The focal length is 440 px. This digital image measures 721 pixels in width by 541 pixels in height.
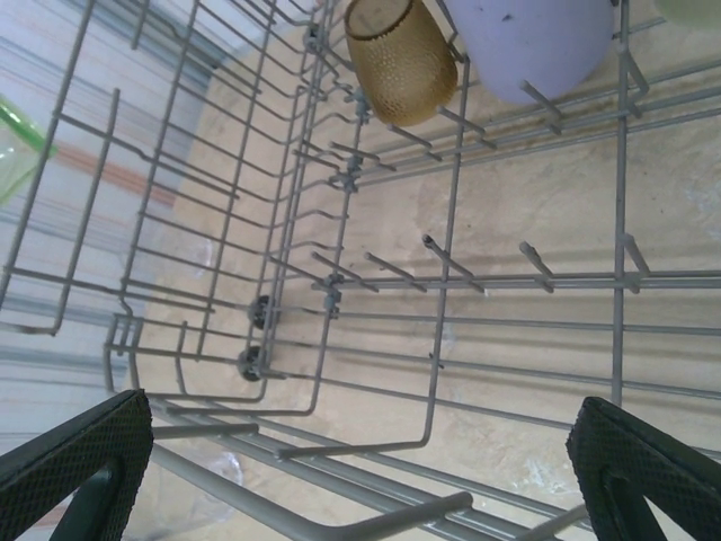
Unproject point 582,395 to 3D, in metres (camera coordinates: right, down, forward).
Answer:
(0.136, 0.077, 0.267)

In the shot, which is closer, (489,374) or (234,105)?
(489,374)

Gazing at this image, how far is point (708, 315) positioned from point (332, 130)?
0.384m

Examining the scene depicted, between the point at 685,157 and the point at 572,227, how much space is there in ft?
0.239

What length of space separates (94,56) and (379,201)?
1.862 feet

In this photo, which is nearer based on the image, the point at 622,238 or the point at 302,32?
the point at 622,238

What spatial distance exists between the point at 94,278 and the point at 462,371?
617mm

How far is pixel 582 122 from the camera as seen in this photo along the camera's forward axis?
30.1cm

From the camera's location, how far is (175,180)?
2.543 ft

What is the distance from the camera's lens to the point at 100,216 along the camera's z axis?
2.283 feet

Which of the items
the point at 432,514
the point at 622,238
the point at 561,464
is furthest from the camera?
the point at 561,464

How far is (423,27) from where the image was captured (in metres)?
0.291

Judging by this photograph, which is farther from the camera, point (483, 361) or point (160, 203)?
point (160, 203)

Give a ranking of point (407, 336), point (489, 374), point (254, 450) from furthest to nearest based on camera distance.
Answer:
point (407, 336), point (489, 374), point (254, 450)

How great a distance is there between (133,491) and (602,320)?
0.266 meters

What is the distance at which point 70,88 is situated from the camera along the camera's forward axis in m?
0.661

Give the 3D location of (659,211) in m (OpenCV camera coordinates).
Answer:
(0.182, -0.034, 0.266)

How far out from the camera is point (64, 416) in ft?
2.196

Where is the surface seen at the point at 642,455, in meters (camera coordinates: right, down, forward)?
(0.046, 0.031, 0.071)

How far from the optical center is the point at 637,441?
0.239 ft

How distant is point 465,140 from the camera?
1.223 feet

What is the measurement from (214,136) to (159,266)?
222 millimetres

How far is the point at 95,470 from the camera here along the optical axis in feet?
0.251
